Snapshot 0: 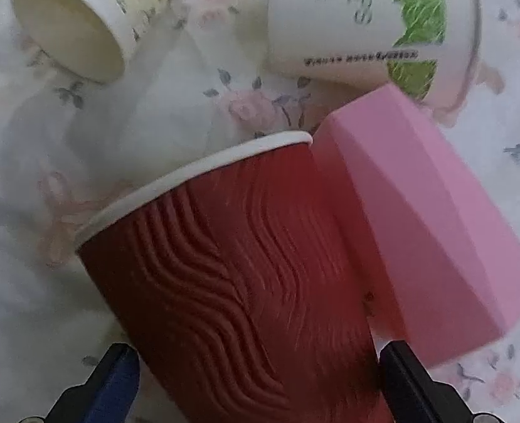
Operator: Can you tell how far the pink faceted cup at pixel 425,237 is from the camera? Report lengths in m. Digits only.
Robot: 0.117
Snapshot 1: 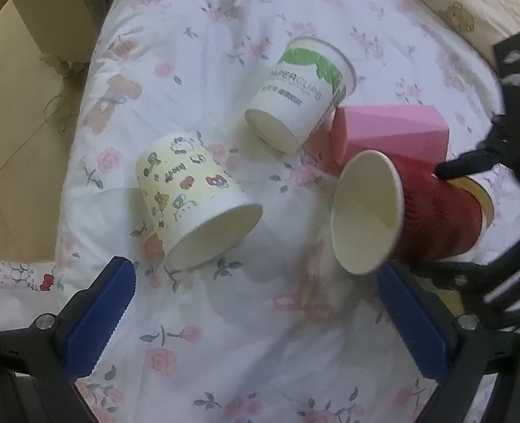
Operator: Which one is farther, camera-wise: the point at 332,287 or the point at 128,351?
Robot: point at 332,287
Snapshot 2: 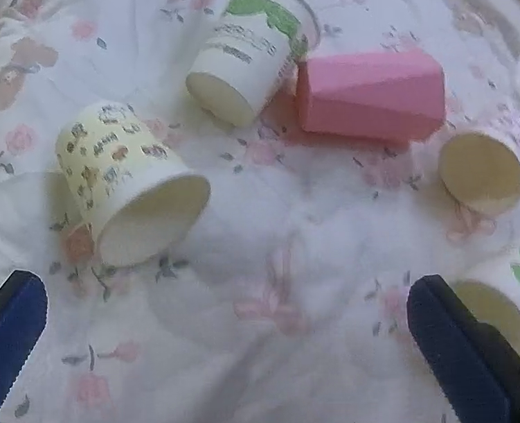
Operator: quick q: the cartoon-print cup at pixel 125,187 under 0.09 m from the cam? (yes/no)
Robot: no
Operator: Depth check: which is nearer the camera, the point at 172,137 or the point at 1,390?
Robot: point at 1,390
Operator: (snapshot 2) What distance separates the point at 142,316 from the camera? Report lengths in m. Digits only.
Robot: 0.230
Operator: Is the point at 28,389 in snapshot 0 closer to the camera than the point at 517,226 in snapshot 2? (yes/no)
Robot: yes
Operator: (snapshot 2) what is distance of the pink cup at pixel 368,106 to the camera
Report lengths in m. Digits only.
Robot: 0.264
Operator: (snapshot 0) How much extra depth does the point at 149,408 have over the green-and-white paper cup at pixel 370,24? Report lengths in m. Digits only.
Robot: 0.027
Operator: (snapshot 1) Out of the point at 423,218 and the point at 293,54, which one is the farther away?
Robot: point at 293,54
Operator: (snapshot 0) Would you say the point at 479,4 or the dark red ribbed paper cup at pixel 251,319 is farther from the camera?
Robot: point at 479,4
